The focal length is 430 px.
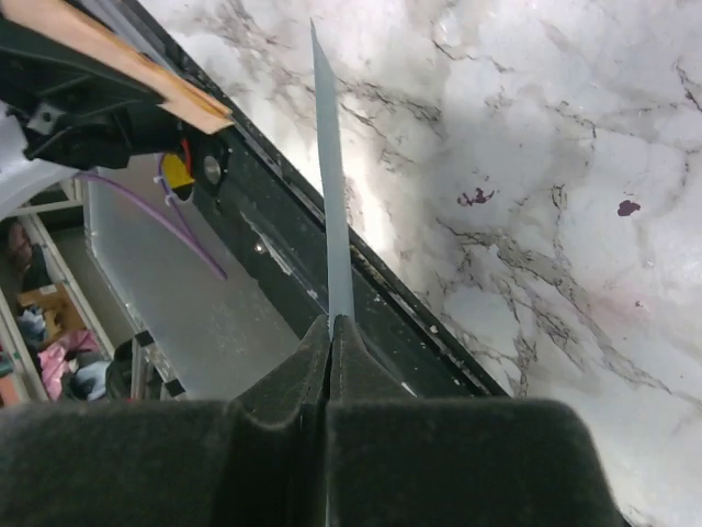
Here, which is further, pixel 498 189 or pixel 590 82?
pixel 498 189

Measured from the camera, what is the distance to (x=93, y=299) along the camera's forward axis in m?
2.094

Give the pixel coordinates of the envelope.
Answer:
(330,198)

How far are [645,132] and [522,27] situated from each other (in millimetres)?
80

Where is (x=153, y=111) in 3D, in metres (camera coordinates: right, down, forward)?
(-0.206, -0.158, 0.436)

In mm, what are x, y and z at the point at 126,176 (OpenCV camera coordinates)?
(-344, -136, 644)

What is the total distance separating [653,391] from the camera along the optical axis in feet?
0.734

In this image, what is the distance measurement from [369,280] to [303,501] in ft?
0.960

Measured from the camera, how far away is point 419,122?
0.903 feet

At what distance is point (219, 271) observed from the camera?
51.6 cm

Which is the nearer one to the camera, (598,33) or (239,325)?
(598,33)

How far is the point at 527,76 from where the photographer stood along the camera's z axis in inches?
8.75

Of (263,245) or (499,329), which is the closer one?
(499,329)

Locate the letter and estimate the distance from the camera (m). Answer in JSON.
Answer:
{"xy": [120, 62], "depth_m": 0.210}

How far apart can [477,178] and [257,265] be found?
273 millimetres

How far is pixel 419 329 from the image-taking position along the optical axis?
33.3cm

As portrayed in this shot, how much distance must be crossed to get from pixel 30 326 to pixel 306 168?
2.216 m

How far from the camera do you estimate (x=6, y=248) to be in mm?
2240

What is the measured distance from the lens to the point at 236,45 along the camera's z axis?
0.382 m
